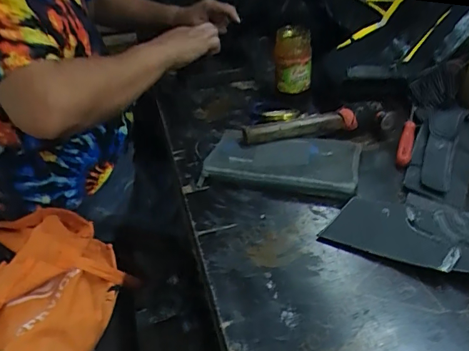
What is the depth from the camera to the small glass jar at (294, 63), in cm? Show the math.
Edge pixels: (292, 25), (292, 94)
Physical size across the view ~ 10.9 cm
Apparent size = 94 - 25 = 69 px
Focal length ~ 430 px
Distance from the camera = focal length * physical size / apparent size = 430 * 10.9 / 69 = 67.9 cm
